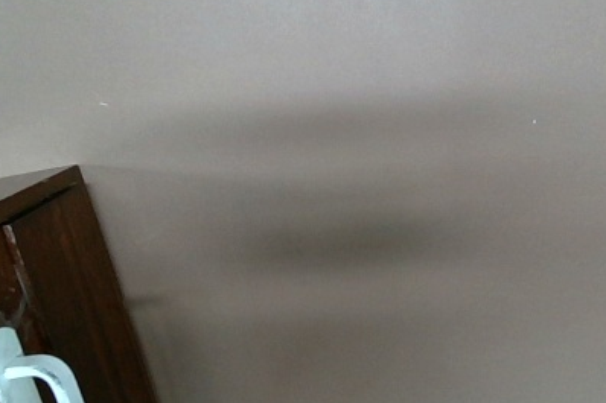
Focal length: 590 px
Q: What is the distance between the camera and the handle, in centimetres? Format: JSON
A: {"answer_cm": 34}
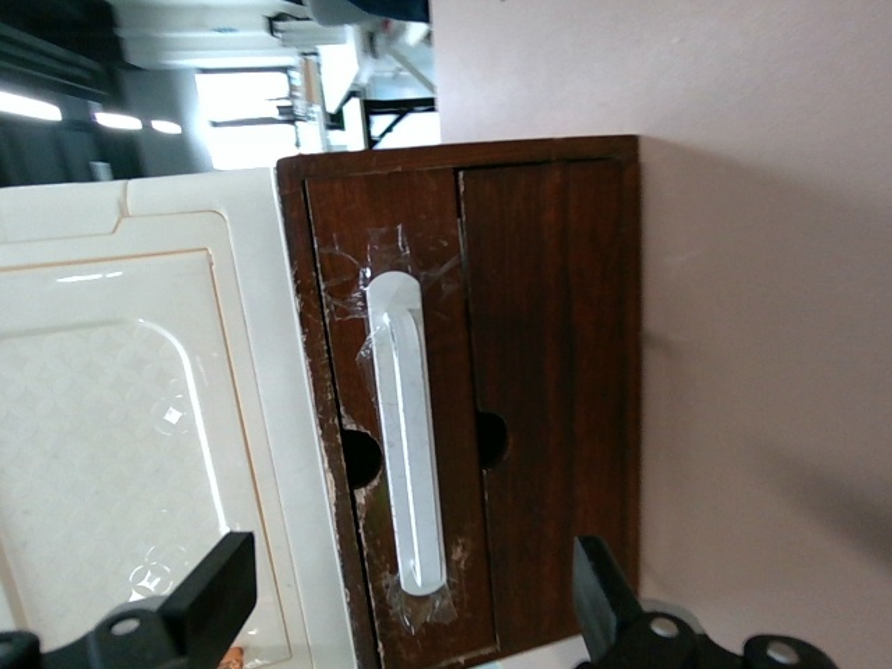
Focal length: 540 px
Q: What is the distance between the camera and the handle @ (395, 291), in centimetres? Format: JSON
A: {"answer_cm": 30}
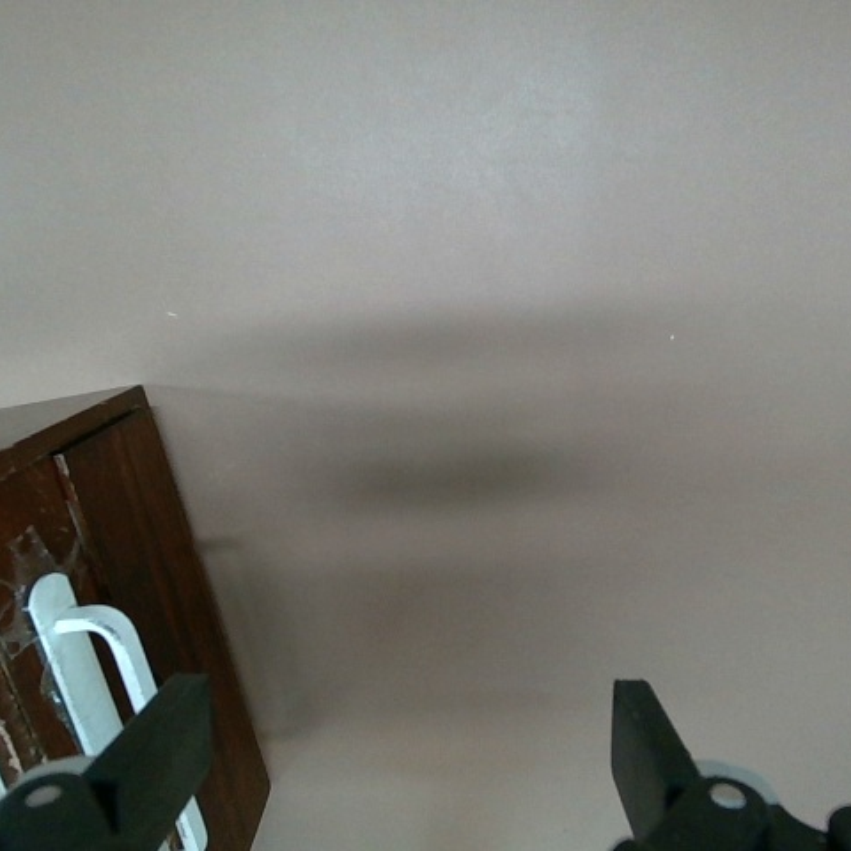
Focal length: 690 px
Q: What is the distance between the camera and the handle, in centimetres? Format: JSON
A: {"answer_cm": 34}
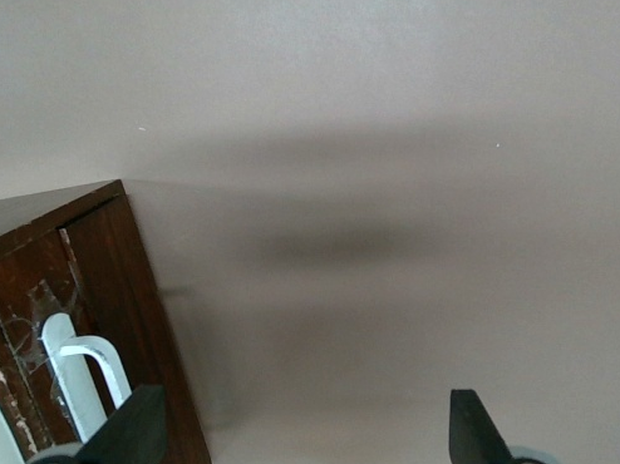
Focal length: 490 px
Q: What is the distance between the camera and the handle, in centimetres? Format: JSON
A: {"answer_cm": 34}
